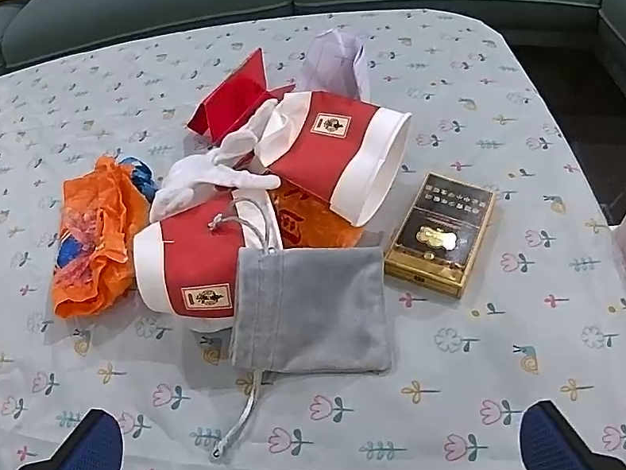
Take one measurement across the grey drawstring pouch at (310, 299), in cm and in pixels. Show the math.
Actual size: about 7.4 cm
Edges: (309, 249), (312, 374)
Size in pixels = sqrt((312 - 309)^2 + (374 - 249)^2) = 125 px
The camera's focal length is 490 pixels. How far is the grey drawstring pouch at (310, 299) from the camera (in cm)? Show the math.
Distance from the camera = focal length * actual size / size in pixels = 490 * 7.4 / 125 = 29.0 cm
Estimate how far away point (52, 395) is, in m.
0.285
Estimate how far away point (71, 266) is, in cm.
33.5
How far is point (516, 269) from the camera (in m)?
0.313
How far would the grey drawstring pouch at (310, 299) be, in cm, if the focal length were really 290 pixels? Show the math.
Distance from the camera = focal length * actual size / size in pixels = 290 * 7.4 / 125 = 17.2 cm
